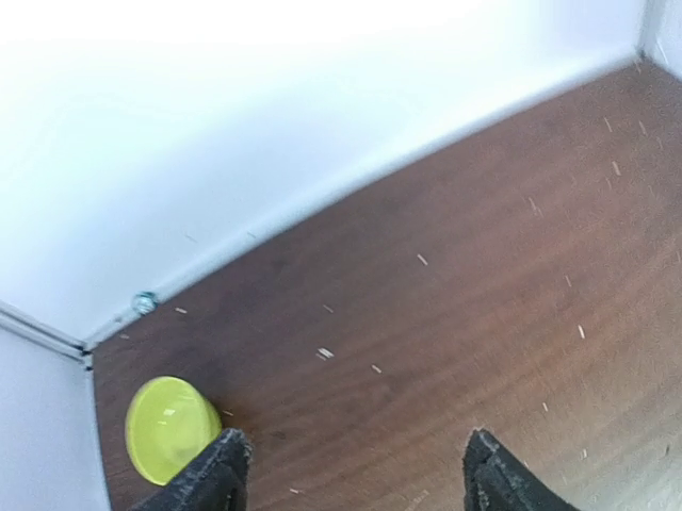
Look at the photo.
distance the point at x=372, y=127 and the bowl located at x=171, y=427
0.428 metres
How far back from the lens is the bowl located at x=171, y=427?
0.337 metres
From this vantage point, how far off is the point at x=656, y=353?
0.248 metres
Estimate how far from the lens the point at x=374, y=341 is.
0.343 metres
